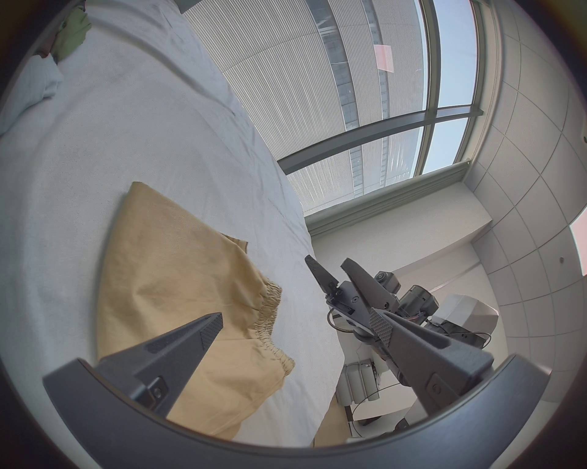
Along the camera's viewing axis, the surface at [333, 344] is 711 millimetres out.
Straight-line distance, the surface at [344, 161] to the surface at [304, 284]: 1261 millimetres.
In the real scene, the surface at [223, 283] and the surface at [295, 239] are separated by 580 millimetres, point to point.
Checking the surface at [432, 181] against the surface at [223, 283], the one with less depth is the surface at [223, 283].
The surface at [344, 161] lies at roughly 1396 millimetres from the camera.
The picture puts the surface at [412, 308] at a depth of 197 millimetres.
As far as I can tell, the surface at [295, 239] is 766 millimetres from the camera.
